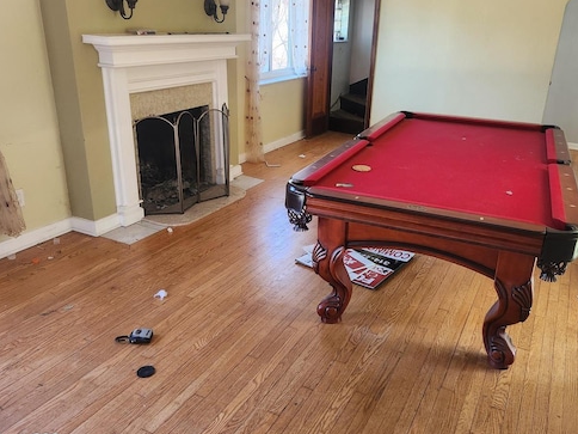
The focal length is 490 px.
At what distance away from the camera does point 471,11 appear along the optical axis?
17.7 ft

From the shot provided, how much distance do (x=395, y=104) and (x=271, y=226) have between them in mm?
3227

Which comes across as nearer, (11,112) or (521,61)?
(11,112)

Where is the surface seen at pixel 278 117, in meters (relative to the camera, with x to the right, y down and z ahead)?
(-0.12, -1.19, 5.83)

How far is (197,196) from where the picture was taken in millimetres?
4193

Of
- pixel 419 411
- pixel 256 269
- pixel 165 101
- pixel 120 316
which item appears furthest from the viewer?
pixel 165 101

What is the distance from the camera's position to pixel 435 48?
5726mm

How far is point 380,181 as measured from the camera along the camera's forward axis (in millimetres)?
2304

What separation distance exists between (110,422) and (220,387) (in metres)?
0.44

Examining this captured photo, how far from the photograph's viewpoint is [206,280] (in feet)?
9.93

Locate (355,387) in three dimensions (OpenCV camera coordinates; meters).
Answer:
(0.29, 0.75, 2.16)

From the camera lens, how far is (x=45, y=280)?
3.02 m

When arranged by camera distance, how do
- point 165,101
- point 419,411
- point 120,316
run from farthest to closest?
point 165,101, point 120,316, point 419,411

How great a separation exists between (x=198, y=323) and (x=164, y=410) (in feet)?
1.98

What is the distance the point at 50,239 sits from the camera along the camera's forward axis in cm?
351

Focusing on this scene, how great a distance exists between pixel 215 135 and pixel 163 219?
3.24 ft

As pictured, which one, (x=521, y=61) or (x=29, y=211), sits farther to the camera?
(x=521, y=61)

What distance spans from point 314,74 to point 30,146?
3.73 m

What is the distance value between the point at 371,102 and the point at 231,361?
15.6 feet

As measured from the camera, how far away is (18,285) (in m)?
2.97

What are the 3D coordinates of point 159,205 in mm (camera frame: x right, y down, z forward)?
(-1054, -101, 4063)

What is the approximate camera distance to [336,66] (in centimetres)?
726

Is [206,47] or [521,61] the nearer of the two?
[206,47]
